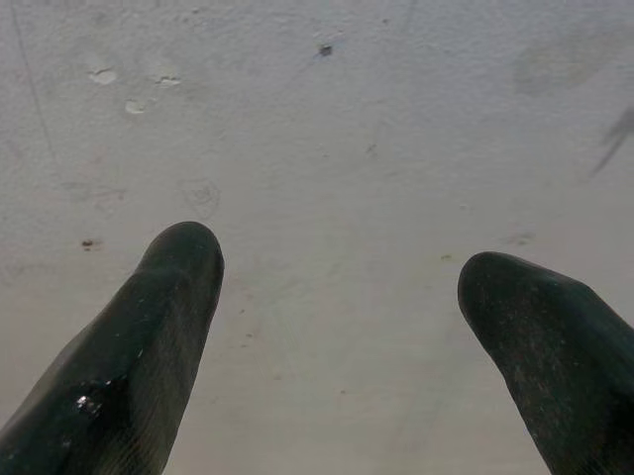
depth to pixel (43, 136) = 0.29 m
pixel (210, 25) z-depth = 0.25 m
pixel (429, 124) distance from lens = 0.31 m
camera proximity pixel (350, 271) vs pixel (175, 244) = Pixel (175, 244)
